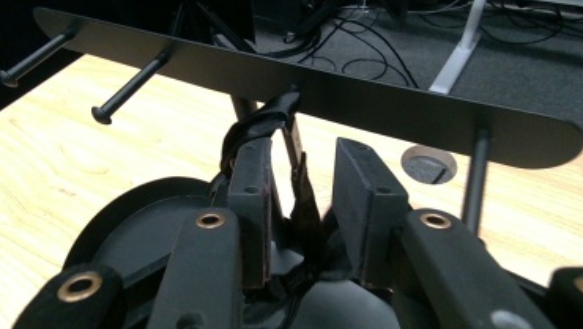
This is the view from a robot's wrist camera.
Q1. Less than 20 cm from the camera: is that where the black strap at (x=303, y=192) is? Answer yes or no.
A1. Yes

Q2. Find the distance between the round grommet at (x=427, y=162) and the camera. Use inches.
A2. Roughly 13.1 in

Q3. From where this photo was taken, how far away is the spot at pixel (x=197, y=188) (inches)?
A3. Roughly 12.5 in

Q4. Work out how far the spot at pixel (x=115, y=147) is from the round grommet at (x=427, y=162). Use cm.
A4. Roughly 34.2 cm

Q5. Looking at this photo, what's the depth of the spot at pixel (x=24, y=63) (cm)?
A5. Roughly 15.7 cm

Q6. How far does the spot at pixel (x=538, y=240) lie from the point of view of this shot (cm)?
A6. Roughly 27.2 cm

